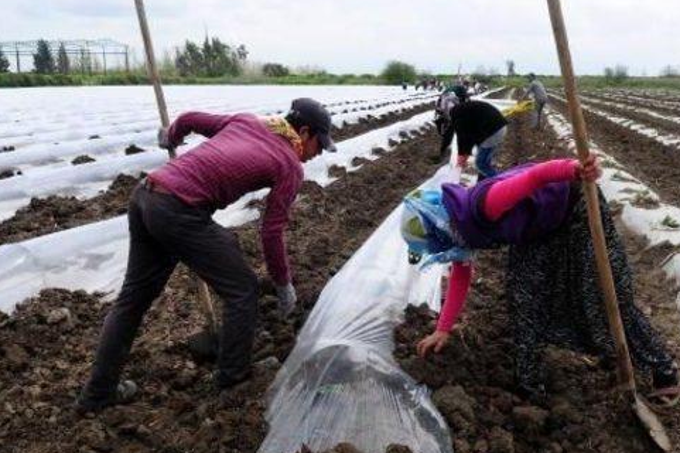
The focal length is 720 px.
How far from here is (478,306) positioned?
4231 mm

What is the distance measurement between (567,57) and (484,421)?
4.77 ft

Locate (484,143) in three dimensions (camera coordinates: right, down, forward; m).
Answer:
(1.42, -0.81, 7.02)

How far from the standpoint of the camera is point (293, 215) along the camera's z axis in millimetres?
6628

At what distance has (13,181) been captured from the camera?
6.90 meters

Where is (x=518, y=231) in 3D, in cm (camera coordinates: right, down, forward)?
(69, 2, 276)

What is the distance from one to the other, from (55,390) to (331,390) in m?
1.45

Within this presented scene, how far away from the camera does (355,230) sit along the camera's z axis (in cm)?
658

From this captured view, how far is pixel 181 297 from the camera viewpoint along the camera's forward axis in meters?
4.60

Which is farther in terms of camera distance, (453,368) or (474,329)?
(474,329)

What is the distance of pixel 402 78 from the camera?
186 ft

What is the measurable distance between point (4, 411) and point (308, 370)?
138cm

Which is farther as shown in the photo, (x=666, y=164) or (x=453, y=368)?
(x=666, y=164)

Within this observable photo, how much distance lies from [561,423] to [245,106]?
19922 mm

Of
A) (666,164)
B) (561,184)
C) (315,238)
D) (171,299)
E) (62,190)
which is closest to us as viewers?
(561,184)

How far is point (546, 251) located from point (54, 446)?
216 cm

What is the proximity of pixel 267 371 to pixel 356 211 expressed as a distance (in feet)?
13.5

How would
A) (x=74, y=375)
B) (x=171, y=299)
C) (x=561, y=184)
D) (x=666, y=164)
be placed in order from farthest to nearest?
(x=666, y=164), (x=171, y=299), (x=74, y=375), (x=561, y=184)

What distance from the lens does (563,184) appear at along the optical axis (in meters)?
2.74

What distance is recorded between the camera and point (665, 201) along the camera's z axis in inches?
284

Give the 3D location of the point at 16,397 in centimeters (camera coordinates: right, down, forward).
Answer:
(-148, 78, 333)

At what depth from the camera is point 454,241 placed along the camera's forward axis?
2.83 metres

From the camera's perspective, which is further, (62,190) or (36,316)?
(62,190)
